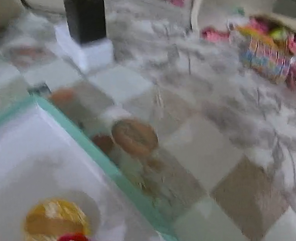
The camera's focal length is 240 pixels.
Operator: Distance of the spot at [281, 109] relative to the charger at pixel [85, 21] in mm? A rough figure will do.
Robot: 279 mm.
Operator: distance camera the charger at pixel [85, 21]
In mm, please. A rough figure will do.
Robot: 271 mm.
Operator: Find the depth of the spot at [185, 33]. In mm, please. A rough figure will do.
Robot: 407 mm.
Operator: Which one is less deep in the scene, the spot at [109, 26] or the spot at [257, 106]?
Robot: The spot at [257, 106].
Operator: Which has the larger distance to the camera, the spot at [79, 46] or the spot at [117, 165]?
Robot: The spot at [79, 46].
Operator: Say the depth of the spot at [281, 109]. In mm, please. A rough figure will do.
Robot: 304 mm.
